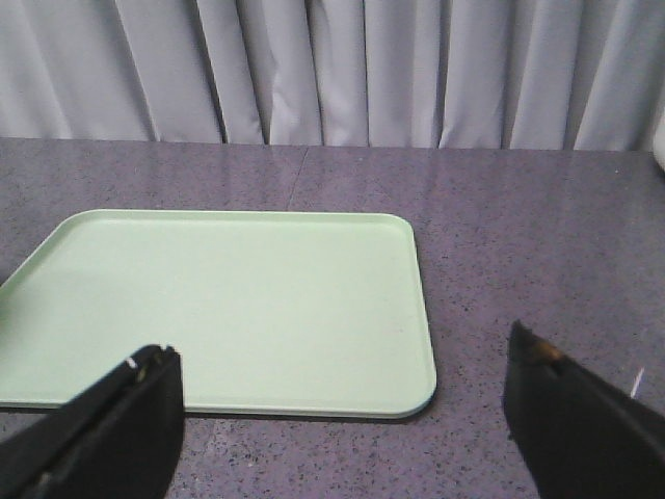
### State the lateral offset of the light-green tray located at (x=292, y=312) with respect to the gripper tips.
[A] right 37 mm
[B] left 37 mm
B

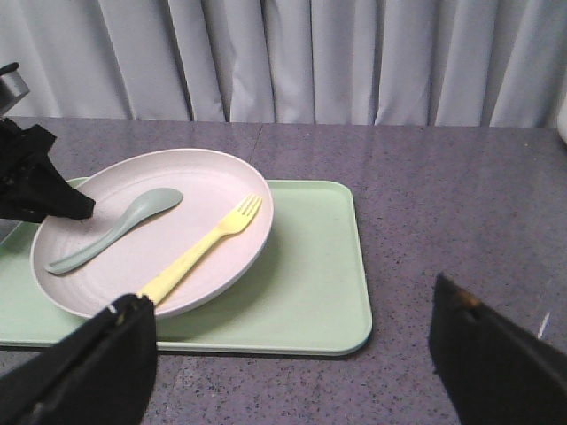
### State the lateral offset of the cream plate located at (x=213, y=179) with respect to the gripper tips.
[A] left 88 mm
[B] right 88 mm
A

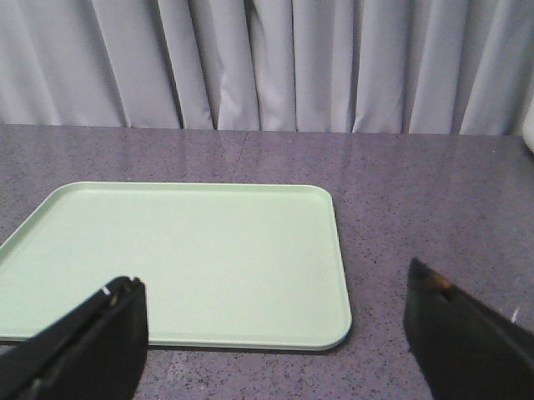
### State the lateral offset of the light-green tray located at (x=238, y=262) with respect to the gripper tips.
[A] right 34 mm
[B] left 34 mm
B

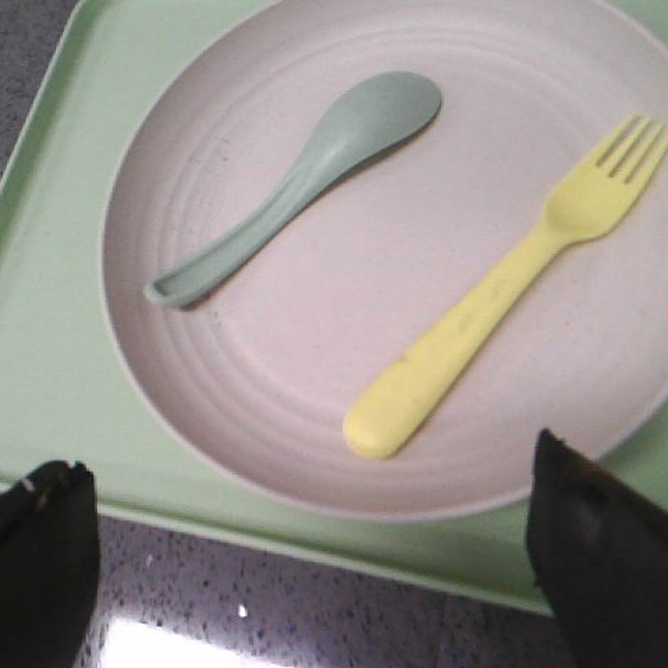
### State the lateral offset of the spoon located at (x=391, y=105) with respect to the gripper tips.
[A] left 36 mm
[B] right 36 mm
B

